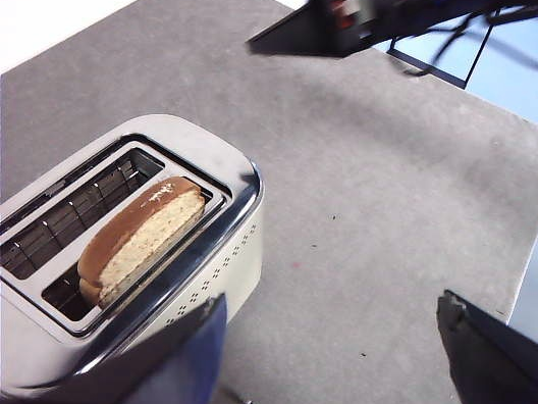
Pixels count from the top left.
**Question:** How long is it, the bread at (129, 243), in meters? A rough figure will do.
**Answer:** Approximately 0.11 m.

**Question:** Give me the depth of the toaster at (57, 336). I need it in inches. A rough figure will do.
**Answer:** The camera is 12 in from the toaster at (57, 336).

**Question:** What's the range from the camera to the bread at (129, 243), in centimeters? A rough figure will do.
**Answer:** 31 cm.

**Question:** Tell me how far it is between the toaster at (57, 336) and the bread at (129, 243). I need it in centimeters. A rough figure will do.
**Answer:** They're about 8 cm apart.

